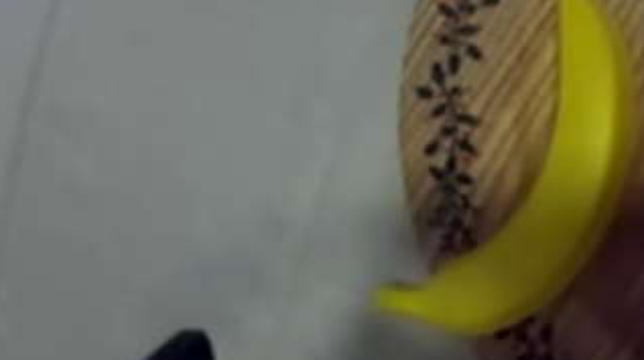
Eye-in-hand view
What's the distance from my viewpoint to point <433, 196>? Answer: 33.4 cm, roughly.
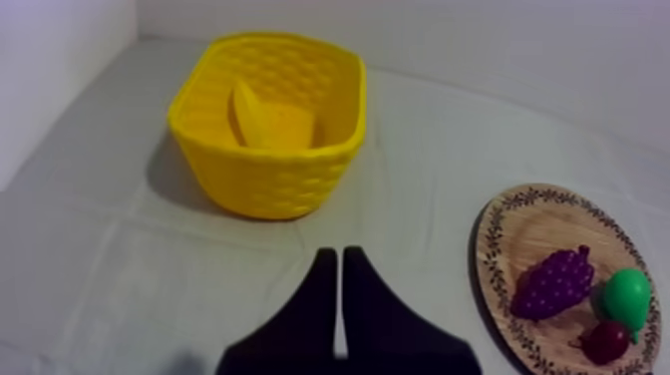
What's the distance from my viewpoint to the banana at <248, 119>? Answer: 50.4 cm, roughly.
